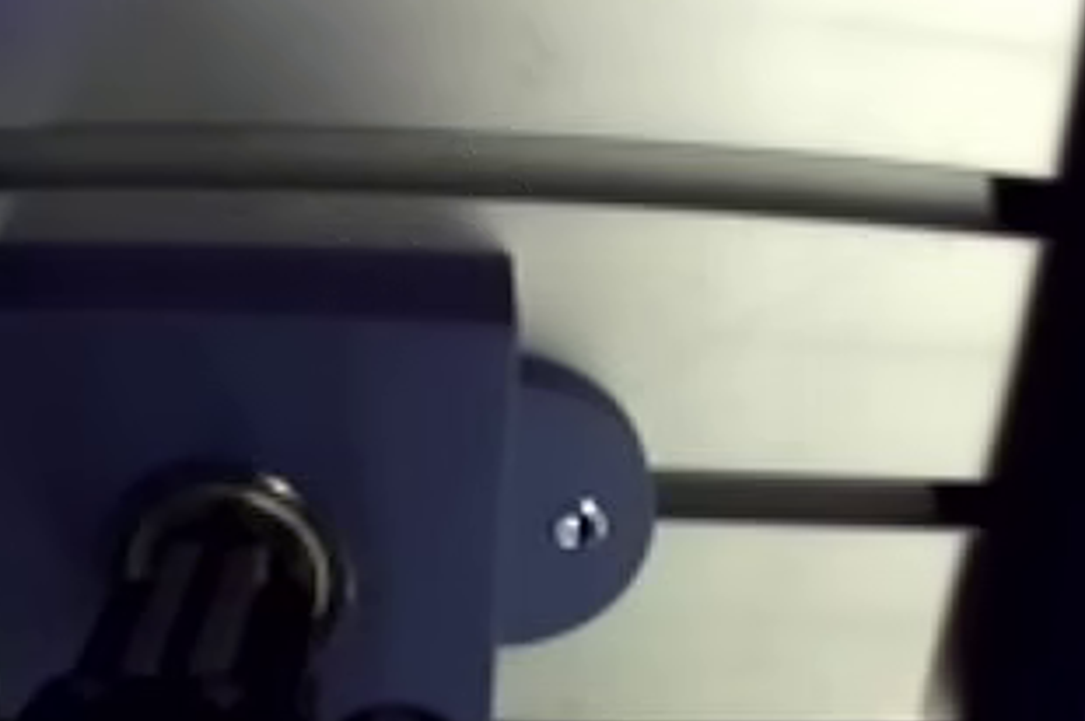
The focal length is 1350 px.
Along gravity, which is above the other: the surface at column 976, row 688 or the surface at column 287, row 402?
The surface at column 287, row 402

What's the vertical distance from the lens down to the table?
6.8 inches

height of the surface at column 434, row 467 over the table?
0.9 inches

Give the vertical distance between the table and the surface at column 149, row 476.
0.9 inches

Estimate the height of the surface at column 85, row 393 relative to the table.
0.9 inches

